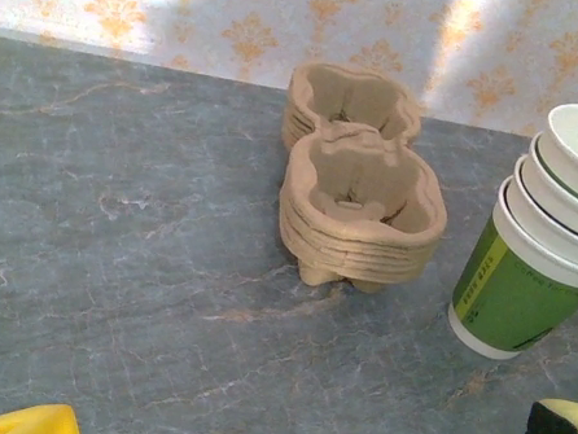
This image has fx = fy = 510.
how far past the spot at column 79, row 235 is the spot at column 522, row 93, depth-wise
25 centimeters

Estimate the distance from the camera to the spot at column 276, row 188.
44 centimeters

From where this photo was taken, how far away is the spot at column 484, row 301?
33 centimeters

